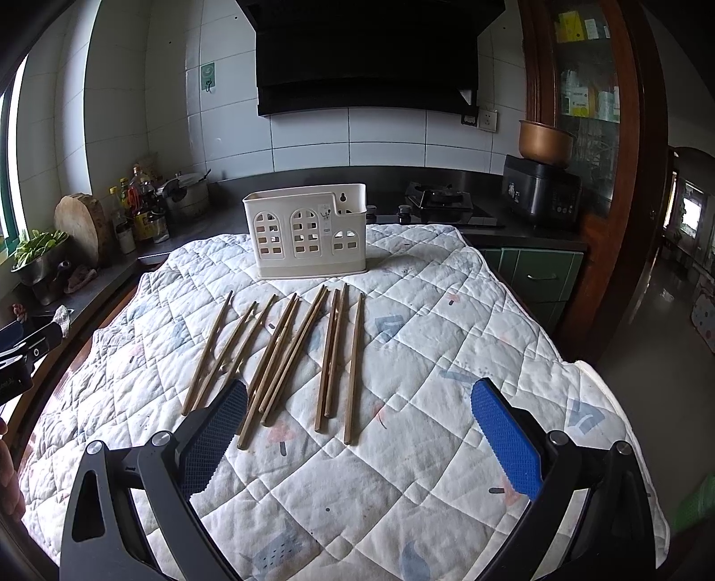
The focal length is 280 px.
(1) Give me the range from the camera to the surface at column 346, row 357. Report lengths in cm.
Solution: It's about 31.1 cm away.
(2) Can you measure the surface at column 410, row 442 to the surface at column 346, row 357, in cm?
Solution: Roughly 12.6 cm in a straight line.
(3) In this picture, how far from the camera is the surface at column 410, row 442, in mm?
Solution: Looks like 218 mm.
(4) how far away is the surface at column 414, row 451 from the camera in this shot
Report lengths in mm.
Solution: It's roughly 211 mm from the lens.
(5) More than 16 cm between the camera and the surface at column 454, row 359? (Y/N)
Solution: Y
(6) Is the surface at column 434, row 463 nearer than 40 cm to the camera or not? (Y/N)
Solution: Y
